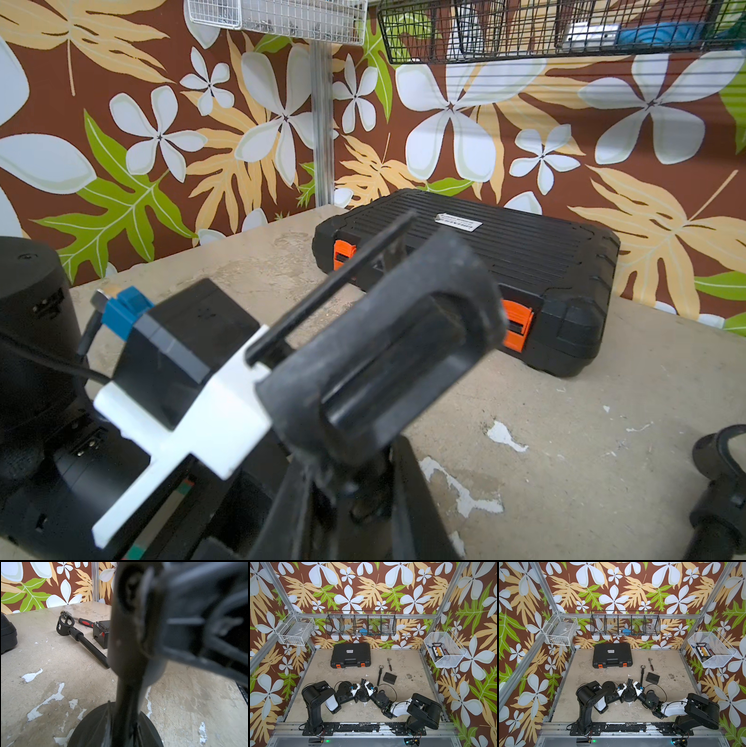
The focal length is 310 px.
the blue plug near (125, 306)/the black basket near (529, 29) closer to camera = blue plug
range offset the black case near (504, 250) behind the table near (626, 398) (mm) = 81
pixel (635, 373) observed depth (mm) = 358
